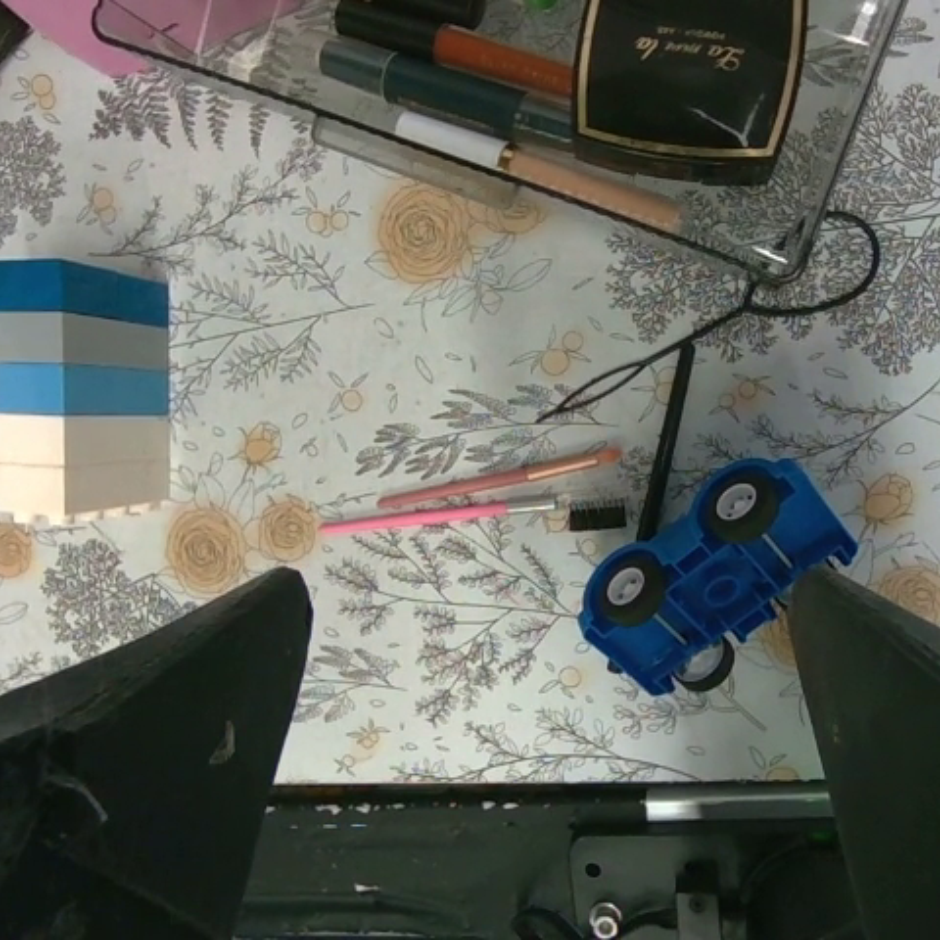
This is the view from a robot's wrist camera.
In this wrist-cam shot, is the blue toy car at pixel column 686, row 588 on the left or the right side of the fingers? Should be right.
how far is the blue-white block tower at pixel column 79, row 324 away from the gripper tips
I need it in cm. Roughly 26.2 cm.
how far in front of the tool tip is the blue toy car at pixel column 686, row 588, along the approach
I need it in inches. Around 3.3 in to go.
